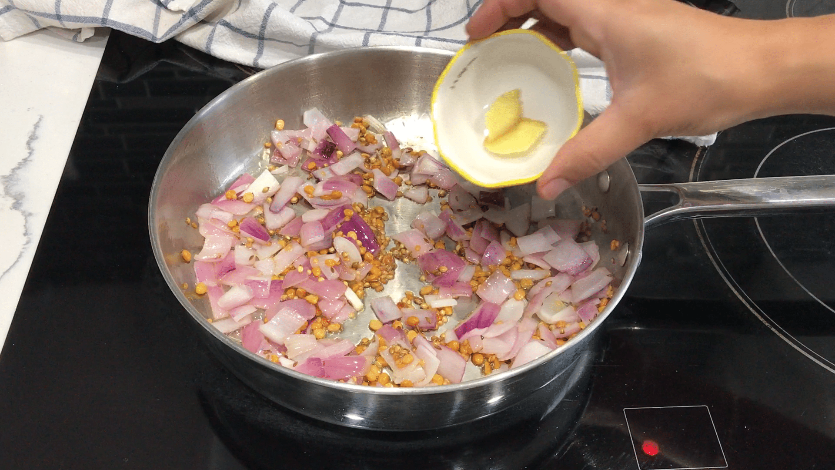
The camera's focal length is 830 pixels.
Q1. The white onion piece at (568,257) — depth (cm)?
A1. The white onion piece at (568,257) is at a depth of 43.2 centimeters.

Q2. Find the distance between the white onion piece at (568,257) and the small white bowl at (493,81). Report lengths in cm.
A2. The direct distance between the white onion piece at (568,257) and the small white bowl at (493,81) works out to 10.0 centimeters.

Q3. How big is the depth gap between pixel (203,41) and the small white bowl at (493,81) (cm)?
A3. Compared with the small white bowl at (493,81), pixel (203,41) is farther from the lens by 11.0 centimeters.

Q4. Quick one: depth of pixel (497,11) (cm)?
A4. From the lens, pixel (497,11) is about 38.6 centimeters away.

